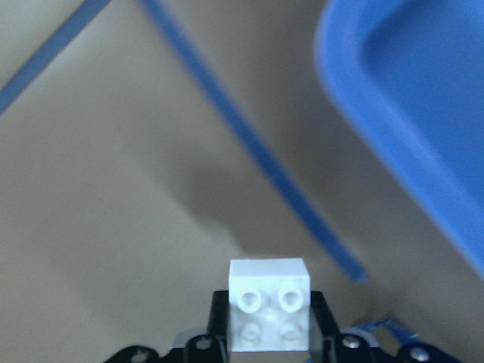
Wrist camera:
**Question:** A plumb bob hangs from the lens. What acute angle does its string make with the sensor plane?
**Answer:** 80 deg

